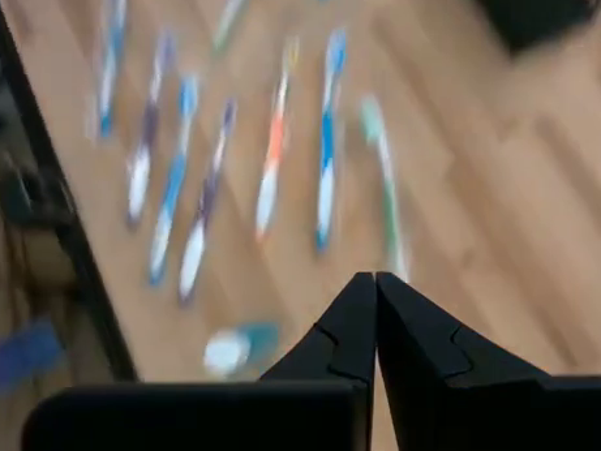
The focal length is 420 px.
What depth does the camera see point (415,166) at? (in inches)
About 13.7 in

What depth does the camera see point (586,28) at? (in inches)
About 12.9 in

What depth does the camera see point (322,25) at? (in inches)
About 14.9 in

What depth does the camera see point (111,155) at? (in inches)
About 16.1 in

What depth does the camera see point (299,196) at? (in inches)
About 14.4 in

